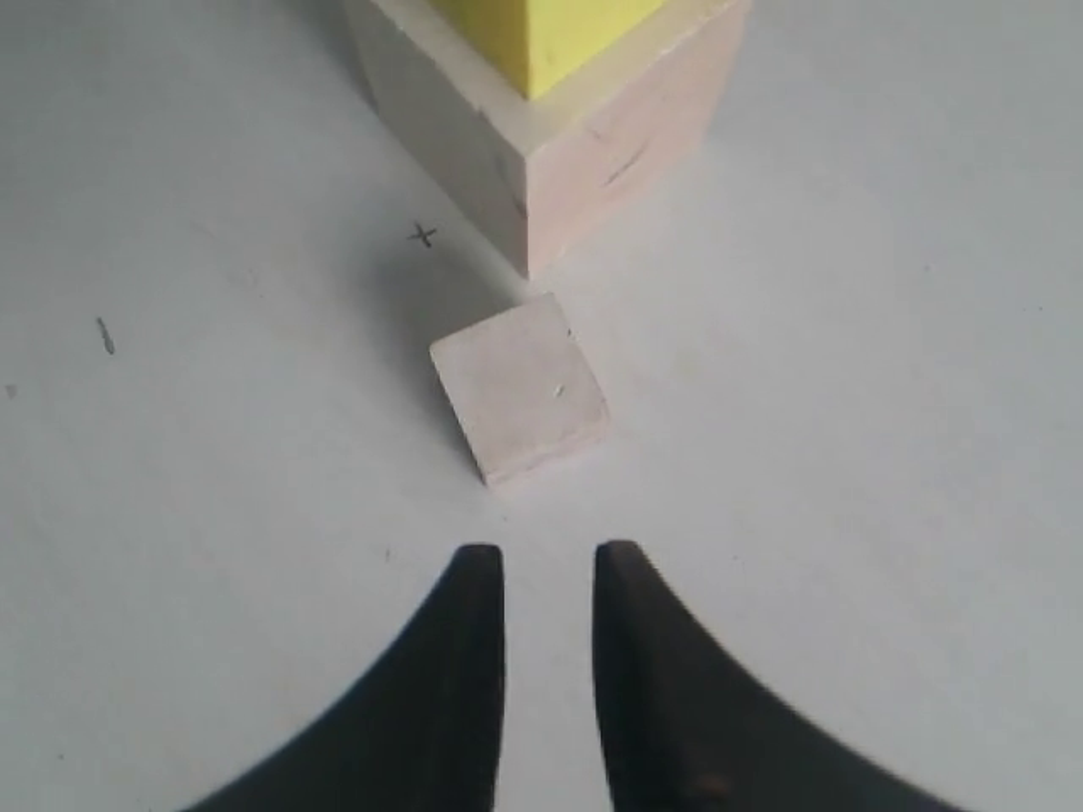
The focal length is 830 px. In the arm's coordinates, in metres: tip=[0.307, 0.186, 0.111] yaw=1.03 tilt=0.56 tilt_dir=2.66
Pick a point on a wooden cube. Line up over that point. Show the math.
Wooden cube: pixel (535, 170)
Where the gripper would land: (549, 575)
Offset right in the image ≈ -0.005 m
Offset up in the image ≈ 0.100 m
Image right, in the arm's axes = (cos(yaw), sin(yaw)) = (cos(1.03), sin(1.03)) = (0.515, 0.857)
Image up, in the arm's axes = (-sin(yaw), cos(yaw)) = (-0.857, 0.515)
Move = offset right * image right + offset up * image up = -0.005 * (0.515, 0.857) + 0.100 * (-0.857, 0.515) = (-0.088, 0.047) m
Goal = tip + move = (0.307, 0.186) + (-0.088, 0.047) = (0.219, 0.233) m
Length of the move = sqrt((-0.088)^2 + 0.047^2) = 0.100 m
Lined up to begin with (within 0.02 m)? 0.100 >= 0.02, so no
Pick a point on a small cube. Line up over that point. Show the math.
Small cube: pixel (516, 379)
Where the gripper would land: (549, 575)
Offset right in the image ≈ -0.010 m
Offset up in the image ≈ 0.051 m
Image right, in the arm's axes = (cos(yaw), sin(yaw)) = (cos(1.03), sin(1.03)) = (0.515, 0.857)
Image up, in the arm's axes = (-sin(yaw), cos(yaw)) = (-0.857, 0.515)
Move = offset right * image right + offset up * image up = -0.010 * (0.515, 0.857) + 0.051 * (-0.857, 0.515) = (-0.049, 0.018) m
Goal = tip + move = (0.307, 0.186) + (-0.049, 0.018) = (0.258, 0.204) m
Length of the move = sqrt((-0.049)^2 + 0.018^2) = 0.052 m
Lined up to begin with (within 0.02 m)? 0.052 >= 0.02, so no
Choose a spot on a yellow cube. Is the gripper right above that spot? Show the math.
Yellow cube: pixel (535, 41)
Where the gripper would land: (549, 575)
Offset right in the image ≈ -0.005 m
Offset up in the image ≈ 0.116 m
Image right, in the arm's axes = (cos(yaw), sin(yaw)) = (cos(1.03), sin(1.03)) = (0.515, 0.857)
Image up, in the arm's axes = (-sin(yaw), cos(yaw)) = (-0.857, 0.515)
Move = offset right * image right + offset up * image up = -0.005 * (0.515, 0.857) + 0.116 * (-0.857, 0.515) = (-0.102, 0.055) m
Goal = tip + move = (0.307, 0.186) + (-0.102, 0.055) = (0.205, 0.241) m
Length of the move = sqrt((-0.102)^2 + 0.055^2) = 0.116 m
Lined up (within 0.02 m)? 0.116 >= 0.02, so no
